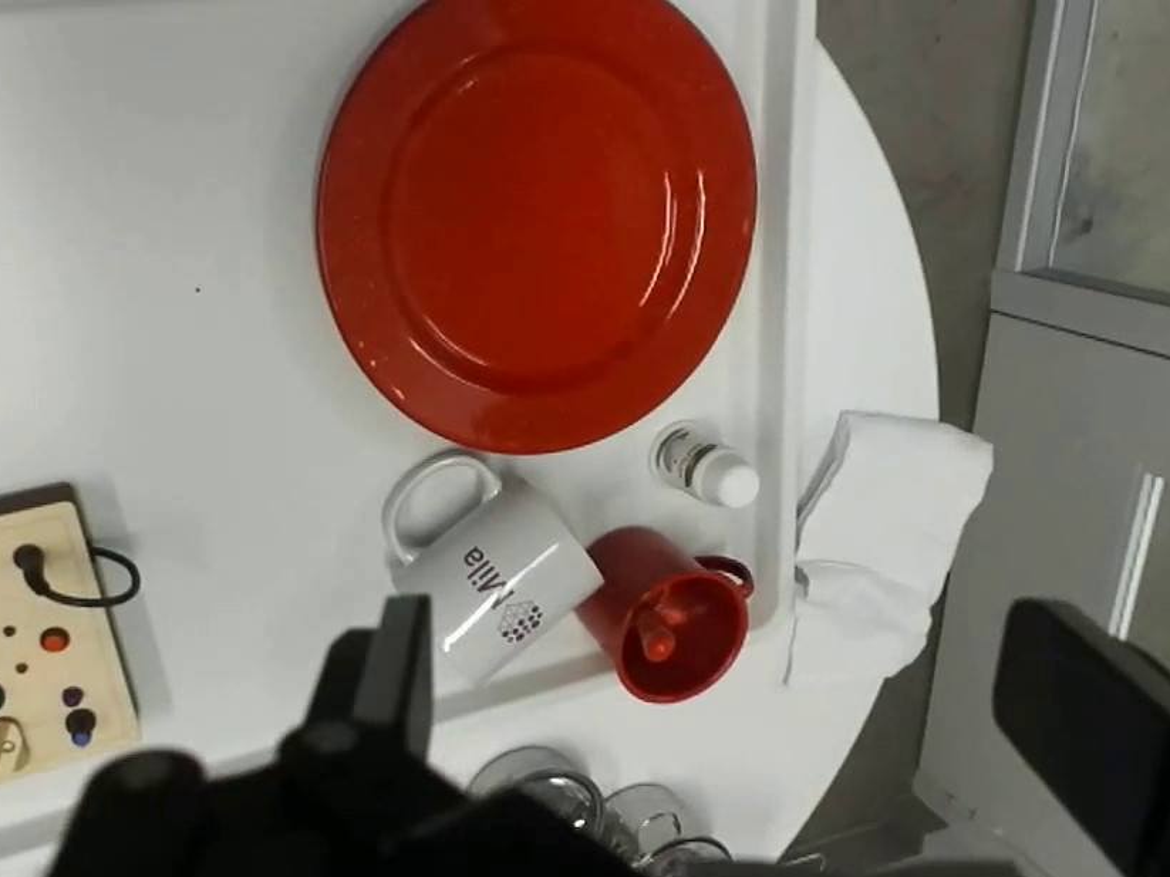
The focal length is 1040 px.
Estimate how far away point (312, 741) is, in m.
0.113
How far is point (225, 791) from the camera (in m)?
0.111
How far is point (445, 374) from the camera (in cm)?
57.7
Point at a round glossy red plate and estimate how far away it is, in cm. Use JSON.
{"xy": [535, 186], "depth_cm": 56.6}
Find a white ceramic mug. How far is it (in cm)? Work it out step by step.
Pixel: (509, 573)
Opposite edges: (409, 472), (539, 634)
Size in pixels = √((539 - 409)² + (634 - 472)²) = 208 px
True size ≈ 12.2 cm
Depth = focal length × true size / size in pixels = 1040 × 12.2 / 208 = 61.0 cm
